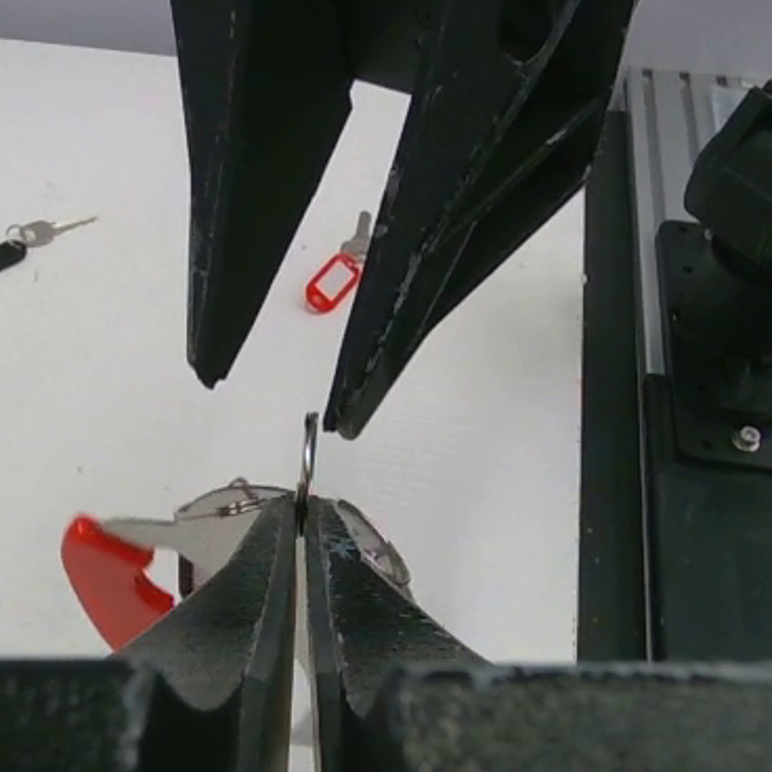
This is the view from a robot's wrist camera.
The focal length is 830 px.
- Estimate how far from the lens the red tag at pixel <334, 282> is. Give it in mm.
- 519mm
- Quick one: lateral offset from the jaws to the red tag at pixel <334, 282>? Give it in mm.
- 17mm to the right
